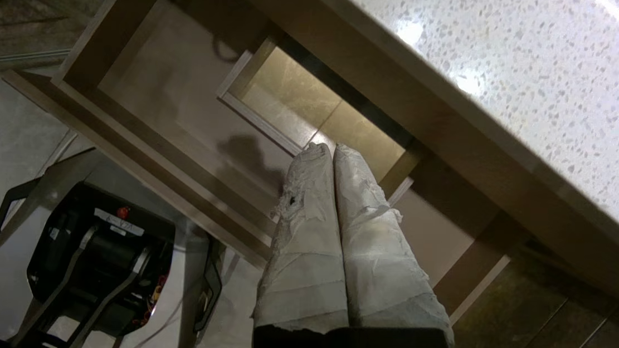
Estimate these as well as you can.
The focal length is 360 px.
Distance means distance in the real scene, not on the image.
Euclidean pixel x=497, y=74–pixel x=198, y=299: 91.4 centimeters.
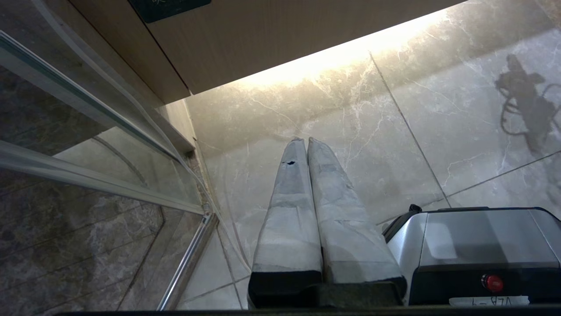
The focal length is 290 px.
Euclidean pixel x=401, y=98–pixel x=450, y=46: 22.0 centimeters.
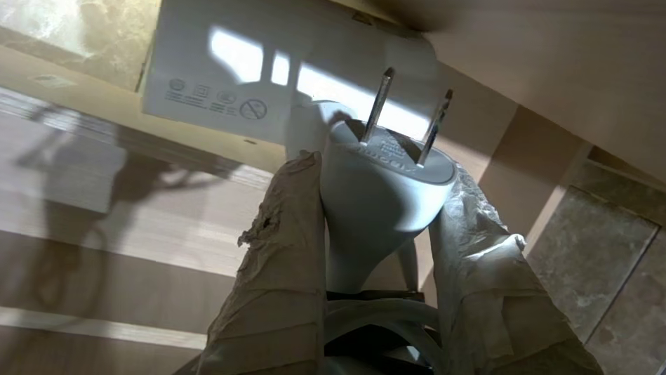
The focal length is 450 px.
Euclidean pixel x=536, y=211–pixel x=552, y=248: 11.8 centimeters.
